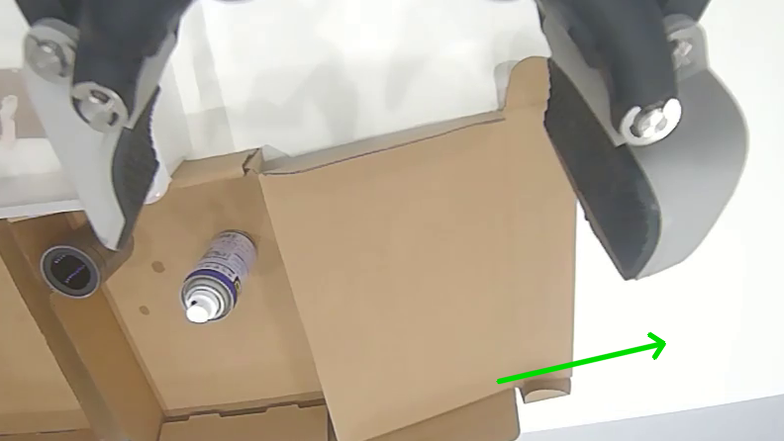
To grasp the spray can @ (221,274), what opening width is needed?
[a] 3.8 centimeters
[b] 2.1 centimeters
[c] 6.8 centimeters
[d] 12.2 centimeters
a
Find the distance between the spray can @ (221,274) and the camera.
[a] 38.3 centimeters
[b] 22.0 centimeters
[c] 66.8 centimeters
a
